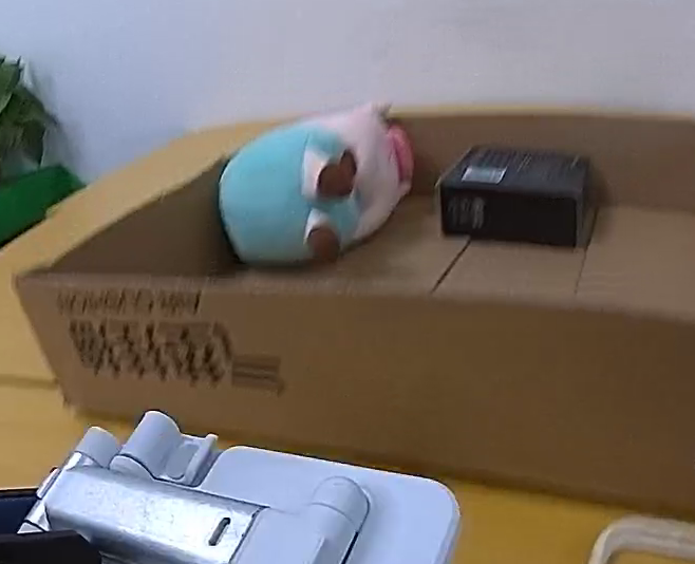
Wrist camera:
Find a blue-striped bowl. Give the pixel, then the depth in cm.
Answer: The camera can't see the blue-striped bowl from here.
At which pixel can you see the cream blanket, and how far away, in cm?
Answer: I don't see a cream blanket.
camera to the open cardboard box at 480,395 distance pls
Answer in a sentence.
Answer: The image puts the open cardboard box at 480,395 at a depth of 23.9 centimetres.
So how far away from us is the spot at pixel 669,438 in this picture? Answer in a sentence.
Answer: The distance between the lens and the spot at pixel 669,438 is 21.0 centimetres.
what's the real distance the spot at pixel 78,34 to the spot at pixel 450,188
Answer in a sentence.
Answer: The straight-line distance between the spot at pixel 78,34 and the spot at pixel 450,188 is 105.3 centimetres.
